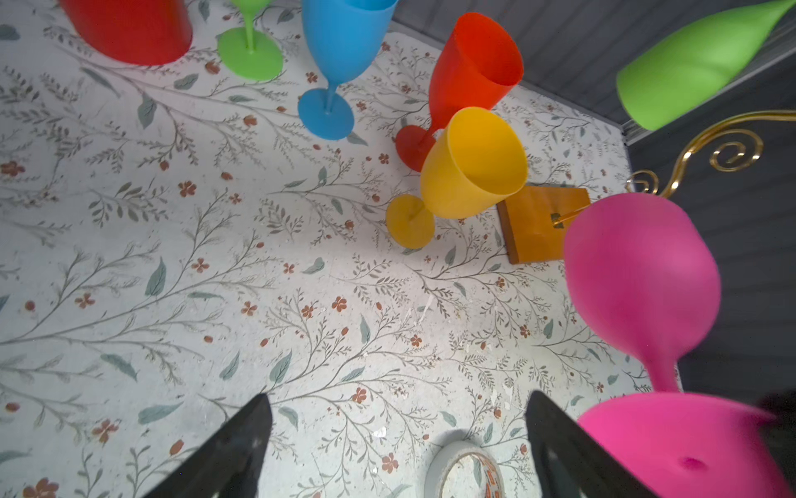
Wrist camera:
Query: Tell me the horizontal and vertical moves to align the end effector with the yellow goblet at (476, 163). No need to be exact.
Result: right 0.09 m, up 0.03 m
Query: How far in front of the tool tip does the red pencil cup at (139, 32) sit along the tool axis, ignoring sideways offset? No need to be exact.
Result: 0.28 m
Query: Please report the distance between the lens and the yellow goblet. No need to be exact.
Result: 0.30 m
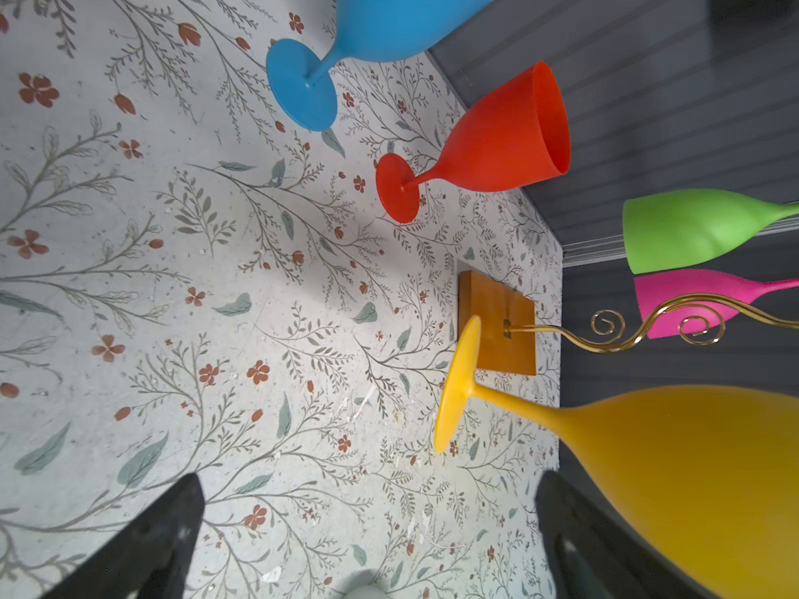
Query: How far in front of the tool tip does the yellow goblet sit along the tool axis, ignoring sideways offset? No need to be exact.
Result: 0.02 m
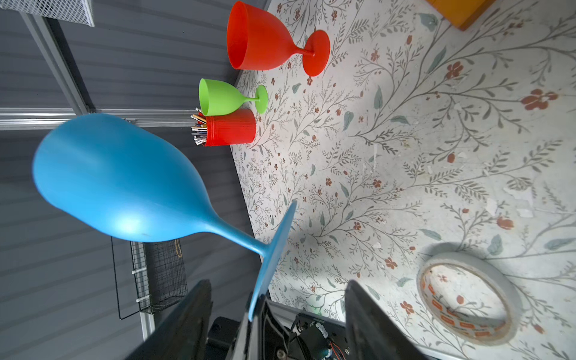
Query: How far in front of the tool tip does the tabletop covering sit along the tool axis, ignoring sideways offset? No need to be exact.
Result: 0.19 m
